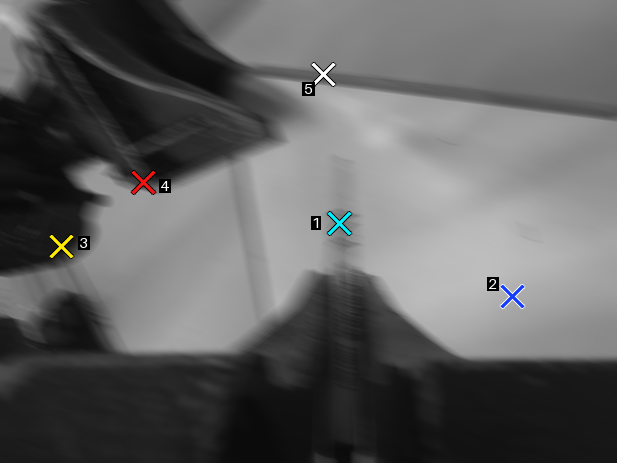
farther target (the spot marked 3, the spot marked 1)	The spot marked 3
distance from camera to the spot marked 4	23.7 centimetres
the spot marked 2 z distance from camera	22.8 centimetres
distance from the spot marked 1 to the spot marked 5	8.6 centimetres
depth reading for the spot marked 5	20.5 centimetres
